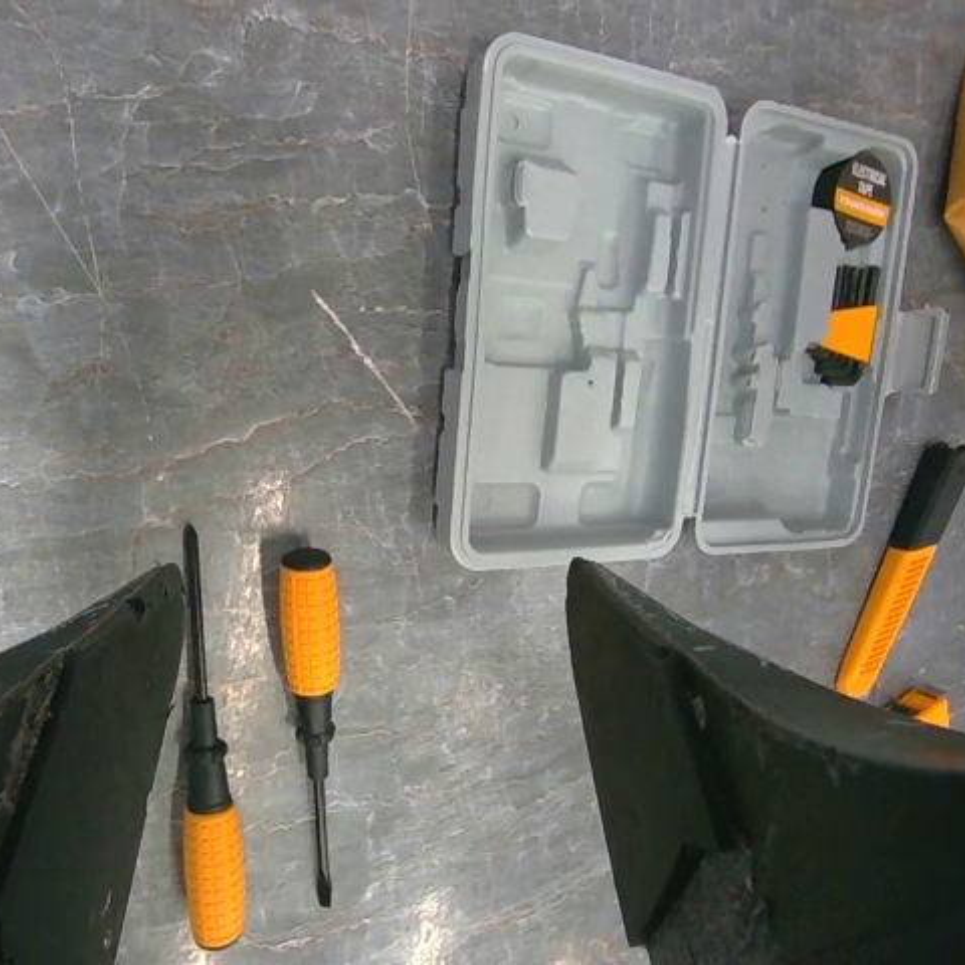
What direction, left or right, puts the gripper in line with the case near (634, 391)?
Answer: right
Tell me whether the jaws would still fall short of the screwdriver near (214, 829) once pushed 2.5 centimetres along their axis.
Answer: no
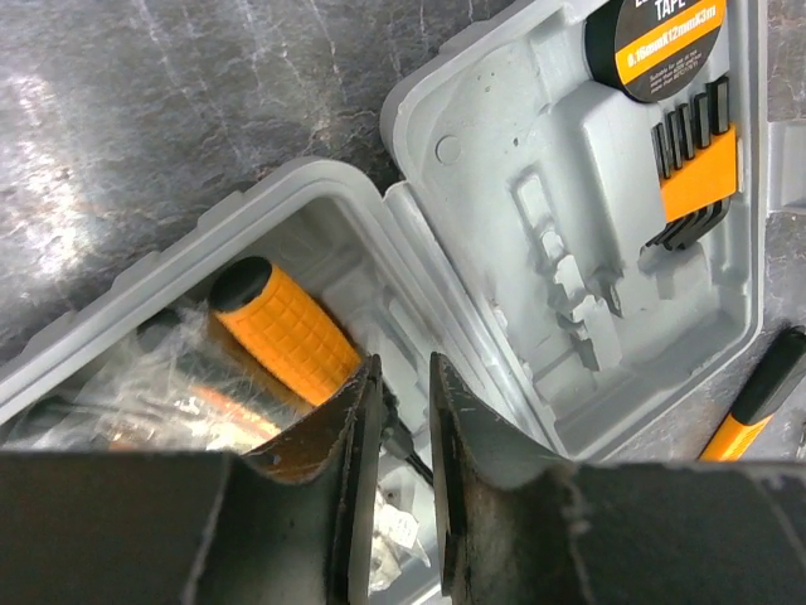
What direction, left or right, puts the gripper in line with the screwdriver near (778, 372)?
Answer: right
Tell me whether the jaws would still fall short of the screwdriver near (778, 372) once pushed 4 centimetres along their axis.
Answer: yes
